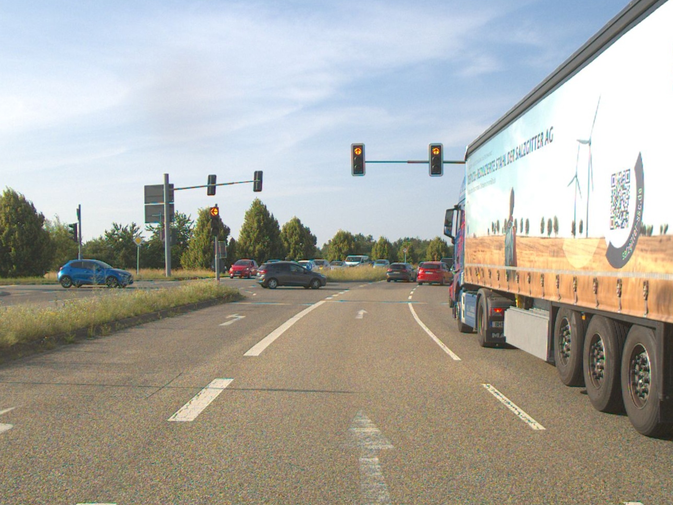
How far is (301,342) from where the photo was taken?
16565 mm

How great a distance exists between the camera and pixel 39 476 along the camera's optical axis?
5919 mm

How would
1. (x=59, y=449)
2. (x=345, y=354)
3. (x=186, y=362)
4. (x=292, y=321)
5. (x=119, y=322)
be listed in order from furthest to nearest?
1. (x=292, y=321)
2. (x=119, y=322)
3. (x=345, y=354)
4. (x=186, y=362)
5. (x=59, y=449)

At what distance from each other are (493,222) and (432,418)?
7245 mm

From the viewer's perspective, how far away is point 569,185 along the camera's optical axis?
1041cm

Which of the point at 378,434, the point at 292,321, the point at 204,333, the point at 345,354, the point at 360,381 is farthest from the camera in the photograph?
the point at 292,321

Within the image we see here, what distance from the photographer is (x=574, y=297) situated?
10.1 meters

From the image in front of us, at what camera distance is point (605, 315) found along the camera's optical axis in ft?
30.2

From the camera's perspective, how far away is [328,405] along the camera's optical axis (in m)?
8.97

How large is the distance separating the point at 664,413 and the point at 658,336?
655 mm

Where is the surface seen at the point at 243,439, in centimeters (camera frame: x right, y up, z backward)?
(-81, -156, -736)

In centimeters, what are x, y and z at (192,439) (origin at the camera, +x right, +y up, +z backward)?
(-126, -156, -732)

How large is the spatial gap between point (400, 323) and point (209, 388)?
1215cm

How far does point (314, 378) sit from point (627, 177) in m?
4.89

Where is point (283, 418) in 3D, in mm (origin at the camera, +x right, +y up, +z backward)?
(-524, -1572, -8305)

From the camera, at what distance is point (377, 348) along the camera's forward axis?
15.6 m

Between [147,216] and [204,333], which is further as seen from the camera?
[147,216]

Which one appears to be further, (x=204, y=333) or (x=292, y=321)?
(x=292, y=321)

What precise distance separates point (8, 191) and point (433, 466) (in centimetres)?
7215

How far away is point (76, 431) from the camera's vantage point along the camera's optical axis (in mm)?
7466

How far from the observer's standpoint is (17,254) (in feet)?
230

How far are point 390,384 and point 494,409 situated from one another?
6.41 ft
